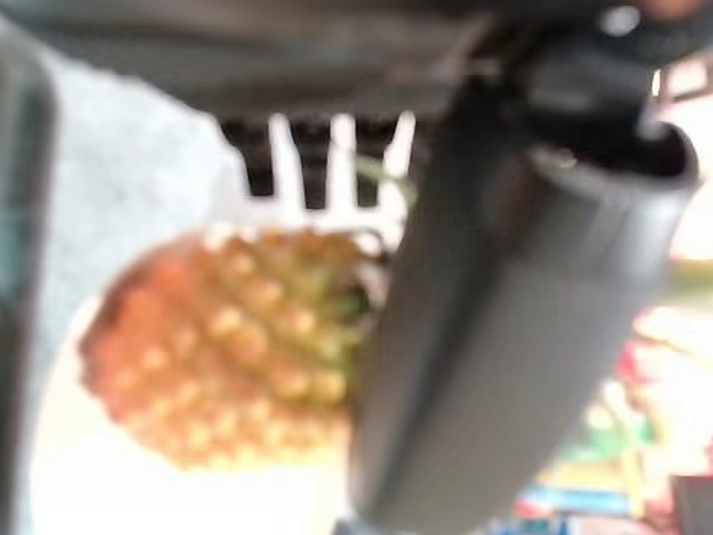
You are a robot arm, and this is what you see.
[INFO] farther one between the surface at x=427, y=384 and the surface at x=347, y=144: the surface at x=347, y=144
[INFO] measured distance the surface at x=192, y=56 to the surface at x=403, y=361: 50 mm
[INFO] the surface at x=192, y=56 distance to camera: 53 mm
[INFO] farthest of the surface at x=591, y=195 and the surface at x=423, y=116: the surface at x=423, y=116
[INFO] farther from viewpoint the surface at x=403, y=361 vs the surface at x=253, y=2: the surface at x=403, y=361
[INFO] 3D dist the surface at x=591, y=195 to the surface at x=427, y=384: 33 mm
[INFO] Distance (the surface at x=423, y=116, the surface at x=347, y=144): 63 mm
